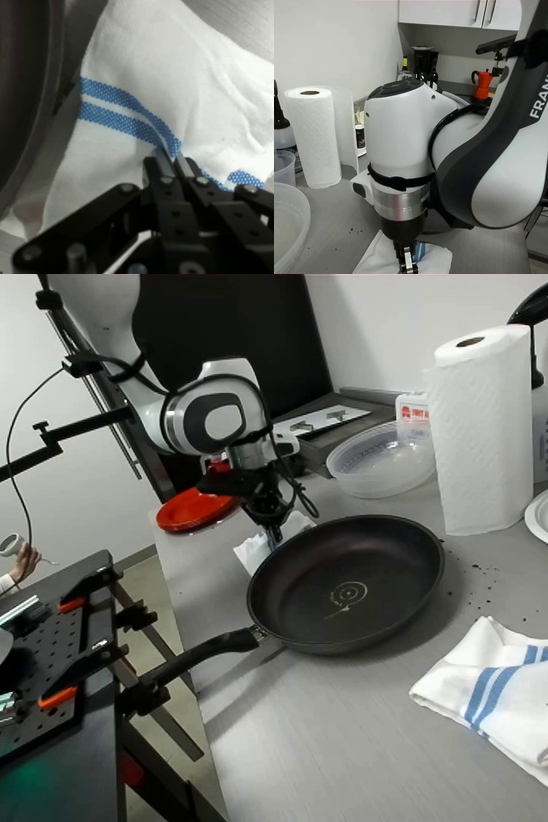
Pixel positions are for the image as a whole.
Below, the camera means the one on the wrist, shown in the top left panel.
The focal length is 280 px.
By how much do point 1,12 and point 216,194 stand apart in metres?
0.158

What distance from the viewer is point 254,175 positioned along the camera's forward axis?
195mm

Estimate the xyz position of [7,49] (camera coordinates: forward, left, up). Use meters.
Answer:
(0.169, 0.081, 0.055)

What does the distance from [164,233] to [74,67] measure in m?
0.126

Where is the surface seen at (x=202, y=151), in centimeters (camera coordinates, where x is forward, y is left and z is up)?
(18.4, -4.2, -0.9)

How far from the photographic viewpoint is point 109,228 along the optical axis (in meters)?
0.101

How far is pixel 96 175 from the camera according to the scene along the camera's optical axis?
17.4 cm

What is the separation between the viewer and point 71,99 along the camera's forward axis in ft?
0.578

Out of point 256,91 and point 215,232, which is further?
point 256,91

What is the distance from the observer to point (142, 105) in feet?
0.554

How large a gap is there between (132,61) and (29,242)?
0.114 m

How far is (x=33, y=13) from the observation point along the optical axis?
16.0 cm

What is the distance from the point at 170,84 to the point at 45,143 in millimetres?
89

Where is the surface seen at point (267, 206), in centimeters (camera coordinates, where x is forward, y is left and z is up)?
(11.6, -5.2, -2.8)

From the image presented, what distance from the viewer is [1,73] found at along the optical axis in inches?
6.76

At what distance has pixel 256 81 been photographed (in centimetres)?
18.6

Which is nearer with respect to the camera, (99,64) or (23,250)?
(23,250)

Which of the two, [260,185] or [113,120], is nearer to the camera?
[113,120]

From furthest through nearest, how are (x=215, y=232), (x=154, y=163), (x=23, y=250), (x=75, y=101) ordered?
(x=75, y=101)
(x=154, y=163)
(x=215, y=232)
(x=23, y=250)

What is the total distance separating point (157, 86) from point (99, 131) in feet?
0.146

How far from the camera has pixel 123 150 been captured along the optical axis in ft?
0.569

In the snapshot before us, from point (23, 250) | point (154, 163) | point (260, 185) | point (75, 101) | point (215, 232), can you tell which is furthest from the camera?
point (260, 185)

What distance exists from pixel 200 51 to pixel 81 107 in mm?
80
